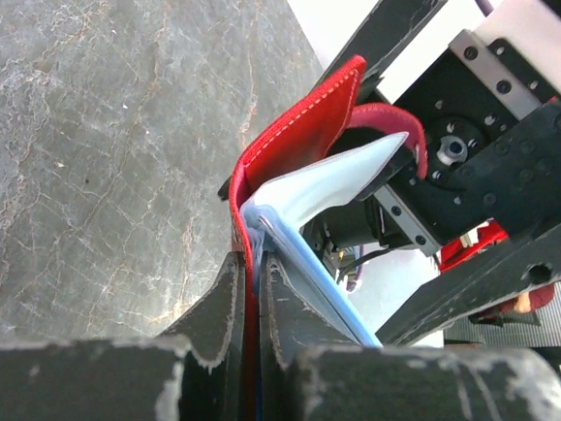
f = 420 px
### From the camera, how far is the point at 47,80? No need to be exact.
In camera coordinates, the point at 47,80 has a depth of 24 centimeters.

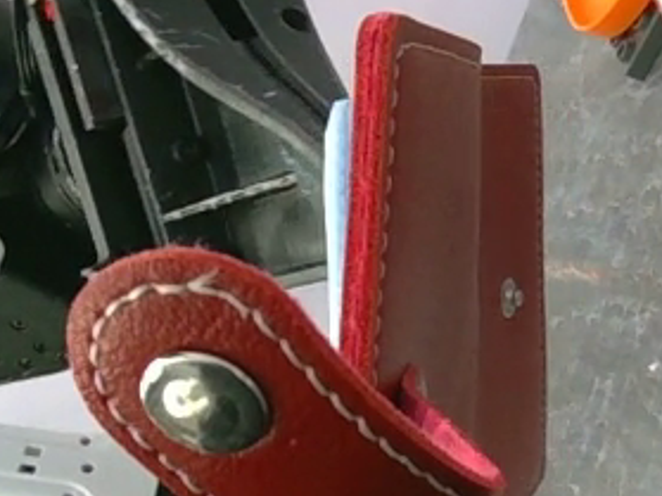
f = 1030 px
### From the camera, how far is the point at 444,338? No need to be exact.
In camera coordinates, the point at 444,338 has a depth of 12 centimeters.

